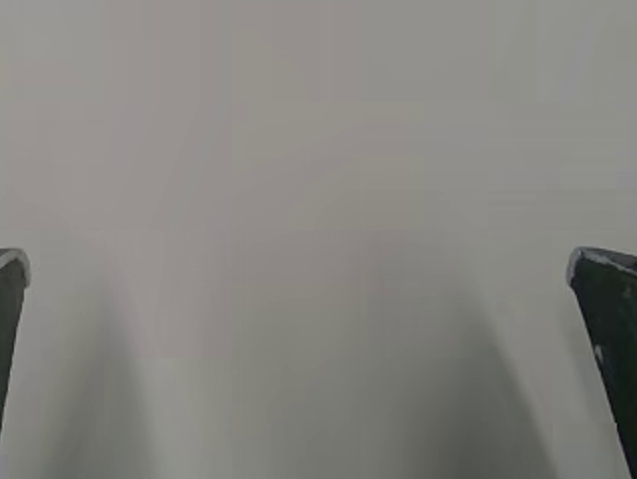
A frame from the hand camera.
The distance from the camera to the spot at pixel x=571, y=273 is 10.3 cm.
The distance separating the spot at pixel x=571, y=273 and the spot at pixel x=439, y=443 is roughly 3.2 cm.
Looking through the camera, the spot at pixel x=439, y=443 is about 11.7 cm away.
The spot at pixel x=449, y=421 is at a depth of 11.9 cm.
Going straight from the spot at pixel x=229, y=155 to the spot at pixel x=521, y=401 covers 6.3 cm.
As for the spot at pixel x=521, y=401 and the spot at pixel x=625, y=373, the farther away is the spot at pixel x=521, y=401.
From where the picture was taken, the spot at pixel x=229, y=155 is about 14.0 cm away.
